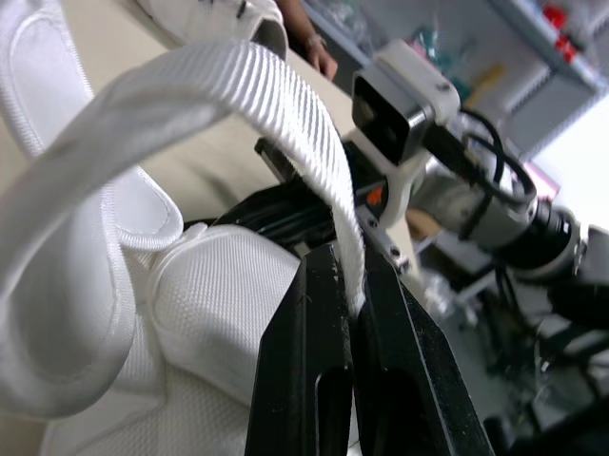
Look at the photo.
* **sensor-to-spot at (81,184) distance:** 7 cm
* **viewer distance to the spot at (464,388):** 6 cm
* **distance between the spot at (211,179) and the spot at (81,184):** 20 cm
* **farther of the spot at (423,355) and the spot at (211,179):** the spot at (211,179)
